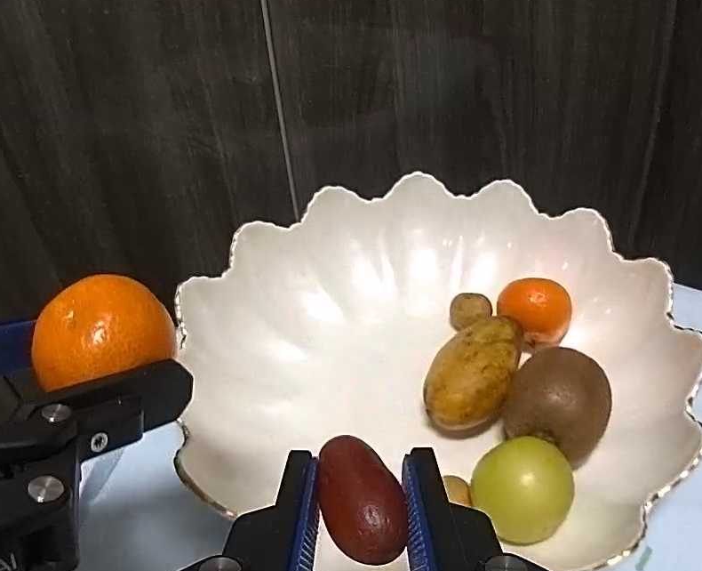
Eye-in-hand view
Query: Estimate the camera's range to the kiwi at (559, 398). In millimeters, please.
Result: ~242 mm
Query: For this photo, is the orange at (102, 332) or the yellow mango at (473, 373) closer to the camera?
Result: the orange
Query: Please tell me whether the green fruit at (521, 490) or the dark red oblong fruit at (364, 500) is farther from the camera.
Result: the green fruit
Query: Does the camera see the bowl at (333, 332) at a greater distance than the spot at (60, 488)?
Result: yes
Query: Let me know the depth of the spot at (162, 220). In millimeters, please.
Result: ~511 mm
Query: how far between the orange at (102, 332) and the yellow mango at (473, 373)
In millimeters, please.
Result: ~187 mm
